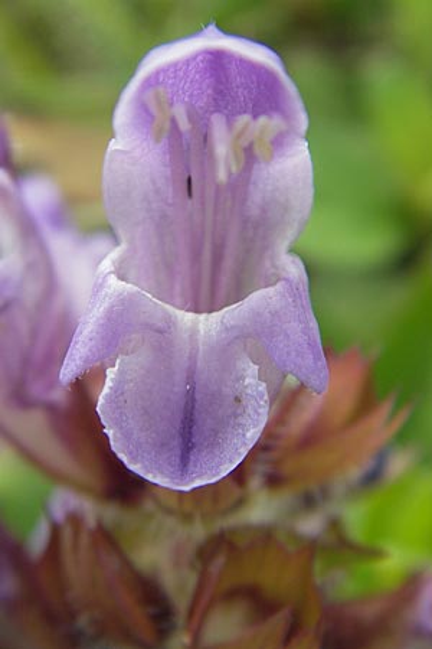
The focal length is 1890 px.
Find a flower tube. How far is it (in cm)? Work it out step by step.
Location: (200, 260)
Opposite edges: (183, 489), (218, 31)
Apparent span = sqrt((218 - 183)^2 + (489 - 31)^2) = 459 px
True span ≈ 1.2 cm
Distance = focal length * true span / apparent span = 1890 * 1.2 / 459 = 4.9 cm
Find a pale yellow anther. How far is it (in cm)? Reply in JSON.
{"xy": [239, 142], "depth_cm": 5.0}
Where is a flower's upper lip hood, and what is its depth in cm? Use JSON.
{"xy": [210, 45], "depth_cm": 4.9}
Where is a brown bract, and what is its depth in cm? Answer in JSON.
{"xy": [326, 429], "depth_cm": 5.9}
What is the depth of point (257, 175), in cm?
5.1
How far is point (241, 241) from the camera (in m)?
0.051
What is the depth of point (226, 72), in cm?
5.0
